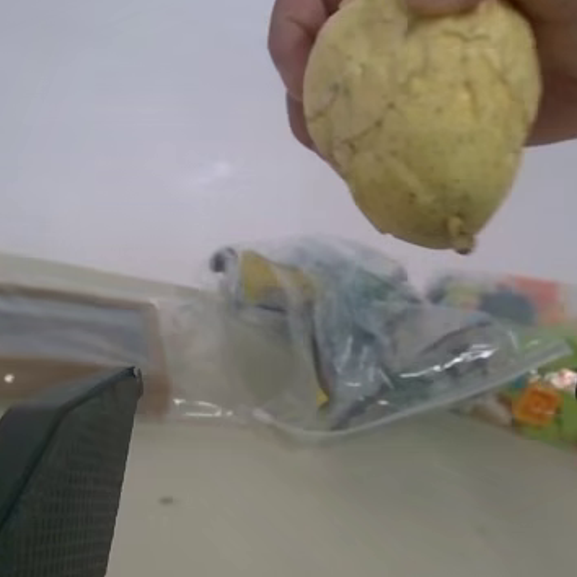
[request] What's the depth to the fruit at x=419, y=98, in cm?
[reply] 15.4 centimetres.
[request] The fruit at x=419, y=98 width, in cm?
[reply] 6.1 centimetres.
